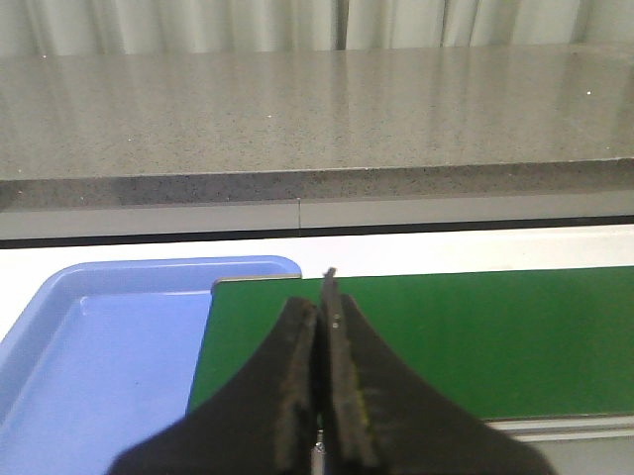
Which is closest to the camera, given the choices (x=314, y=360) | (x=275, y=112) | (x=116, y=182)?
(x=314, y=360)

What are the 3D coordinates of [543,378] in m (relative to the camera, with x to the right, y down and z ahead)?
(0.153, 0.111, 0.333)

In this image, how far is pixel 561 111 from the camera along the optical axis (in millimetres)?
723

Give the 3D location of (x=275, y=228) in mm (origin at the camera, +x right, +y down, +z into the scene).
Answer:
(-54, 16, 617)

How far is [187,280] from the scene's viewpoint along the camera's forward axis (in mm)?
520

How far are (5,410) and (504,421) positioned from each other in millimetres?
379

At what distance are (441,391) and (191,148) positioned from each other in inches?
17.37

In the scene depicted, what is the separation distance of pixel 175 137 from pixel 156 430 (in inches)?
15.94

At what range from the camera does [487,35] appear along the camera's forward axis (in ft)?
3.75

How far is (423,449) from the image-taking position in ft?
0.20

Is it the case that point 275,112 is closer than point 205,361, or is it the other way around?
point 205,361

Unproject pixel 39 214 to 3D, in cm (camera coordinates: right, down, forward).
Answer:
(-33.4, -0.2, 58.8)

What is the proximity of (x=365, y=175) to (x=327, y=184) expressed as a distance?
4.6 centimetres

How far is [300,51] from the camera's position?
44.64 inches

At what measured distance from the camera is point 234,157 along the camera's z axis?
603 millimetres

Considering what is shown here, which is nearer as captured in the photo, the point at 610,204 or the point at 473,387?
the point at 473,387

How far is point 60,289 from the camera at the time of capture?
1.641 ft

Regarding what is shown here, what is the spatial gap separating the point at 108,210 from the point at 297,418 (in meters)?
0.58

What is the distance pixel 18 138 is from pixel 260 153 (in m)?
0.34

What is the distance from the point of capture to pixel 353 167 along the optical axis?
571 millimetres

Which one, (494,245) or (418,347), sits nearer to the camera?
(418,347)

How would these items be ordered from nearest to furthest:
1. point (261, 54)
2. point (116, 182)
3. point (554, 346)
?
1. point (554, 346)
2. point (116, 182)
3. point (261, 54)

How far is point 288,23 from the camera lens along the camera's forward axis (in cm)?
111.6
